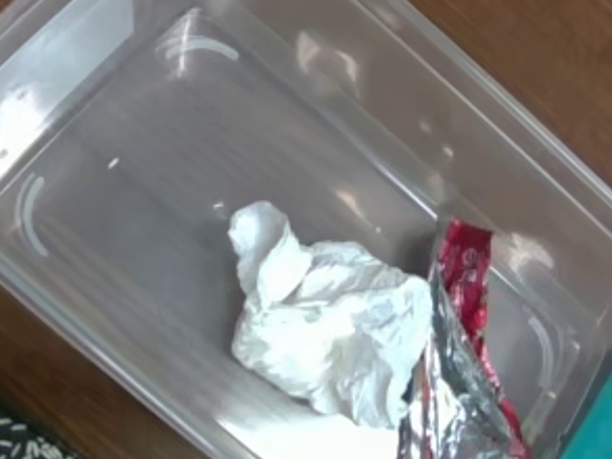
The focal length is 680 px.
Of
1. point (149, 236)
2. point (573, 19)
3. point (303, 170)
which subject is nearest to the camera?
point (149, 236)

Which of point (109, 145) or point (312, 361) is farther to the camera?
point (109, 145)

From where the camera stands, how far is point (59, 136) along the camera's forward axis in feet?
1.089

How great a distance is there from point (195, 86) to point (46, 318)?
0.141 metres

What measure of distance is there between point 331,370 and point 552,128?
8.52 inches

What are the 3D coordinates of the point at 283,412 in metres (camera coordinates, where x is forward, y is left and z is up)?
(0.337, 0.012, -0.092)

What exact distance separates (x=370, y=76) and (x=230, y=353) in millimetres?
153

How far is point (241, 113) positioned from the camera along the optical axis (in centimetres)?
36.4

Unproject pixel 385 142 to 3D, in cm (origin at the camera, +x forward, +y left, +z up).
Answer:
(37.3, -4.3, 4.7)

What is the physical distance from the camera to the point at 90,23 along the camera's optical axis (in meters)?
0.284

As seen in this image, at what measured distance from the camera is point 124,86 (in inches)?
13.61

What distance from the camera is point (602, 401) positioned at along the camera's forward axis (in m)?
0.381

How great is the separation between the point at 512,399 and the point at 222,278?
171 mm

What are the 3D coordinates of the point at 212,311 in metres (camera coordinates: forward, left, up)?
(0.338, 0.047, -0.042)

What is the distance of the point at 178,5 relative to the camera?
0.352 m

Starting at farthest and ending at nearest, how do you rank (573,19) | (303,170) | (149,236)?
(573,19) > (303,170) > (149,236)

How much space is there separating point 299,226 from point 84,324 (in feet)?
0.391

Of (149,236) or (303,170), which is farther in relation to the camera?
(303,170)

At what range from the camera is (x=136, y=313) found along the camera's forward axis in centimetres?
32.9

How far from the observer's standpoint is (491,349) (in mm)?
371

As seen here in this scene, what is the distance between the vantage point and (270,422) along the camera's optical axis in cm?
33.4

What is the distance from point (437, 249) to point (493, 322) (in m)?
0.064

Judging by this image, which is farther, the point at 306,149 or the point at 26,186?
the point at 306,149
